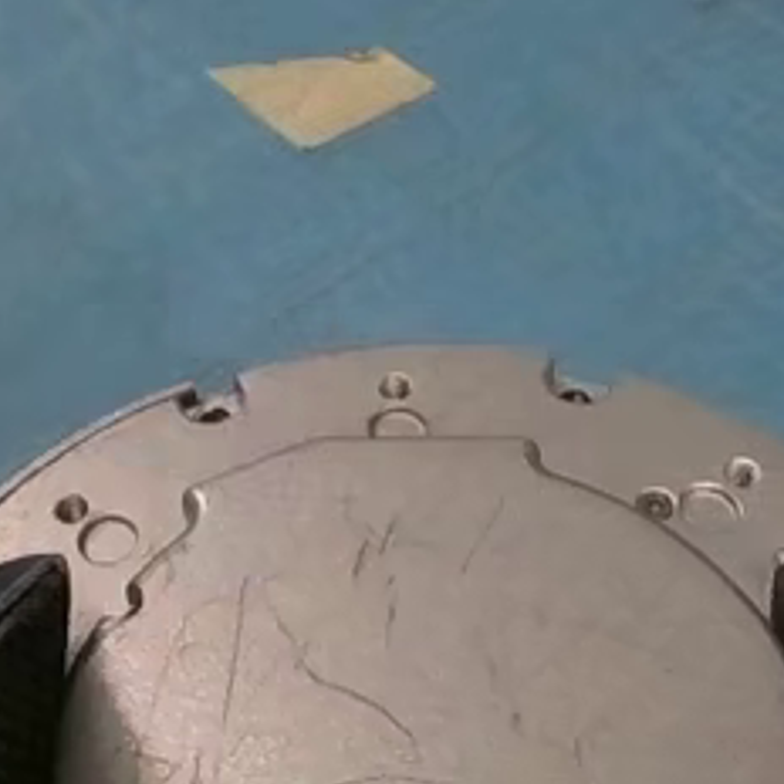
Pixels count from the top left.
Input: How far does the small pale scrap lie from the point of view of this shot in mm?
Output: 213
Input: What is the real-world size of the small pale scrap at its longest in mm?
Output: 30
